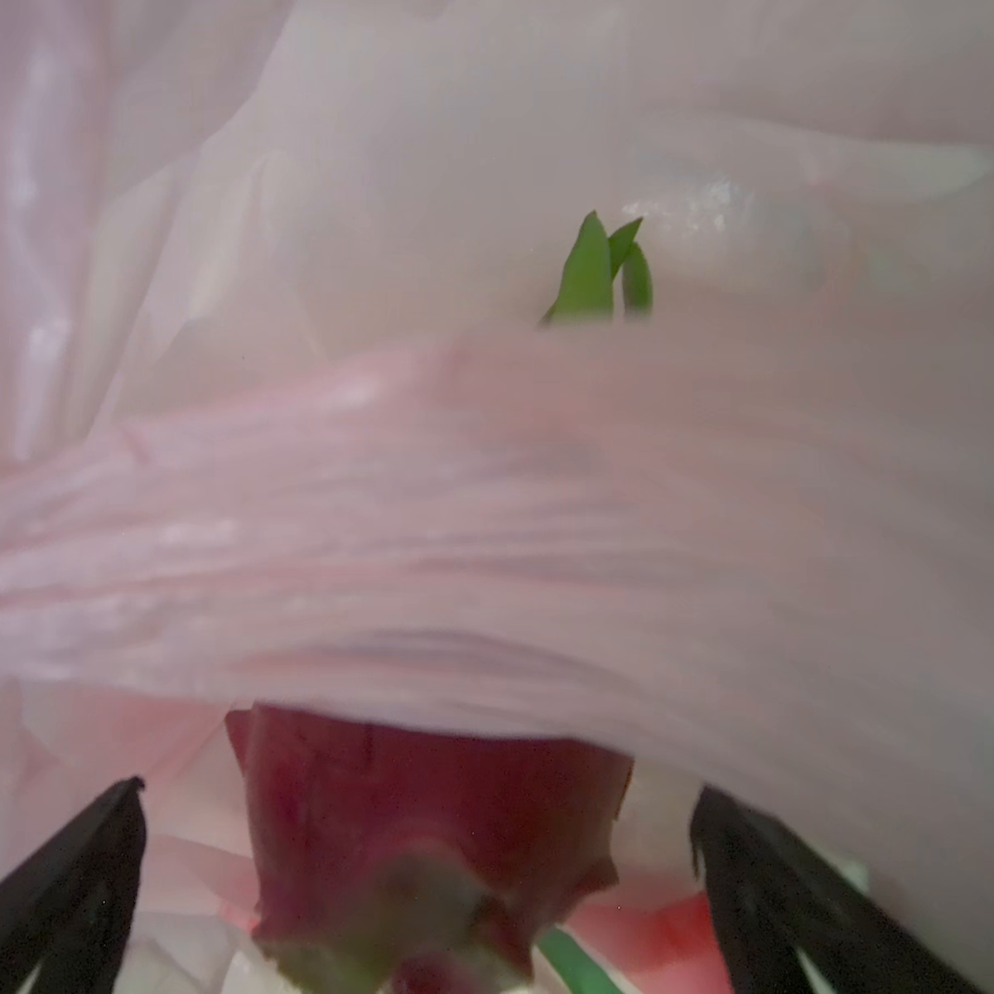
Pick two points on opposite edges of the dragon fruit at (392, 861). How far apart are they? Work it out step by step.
Real size ≈ 7.1 cm
Edges: (253, 845), (610, 886)
Apparent size = √((610 - 253)² + (886 - 845)²) = 359 px
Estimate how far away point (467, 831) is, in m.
0.092
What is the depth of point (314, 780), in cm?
10.0
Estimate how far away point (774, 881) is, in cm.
7.4
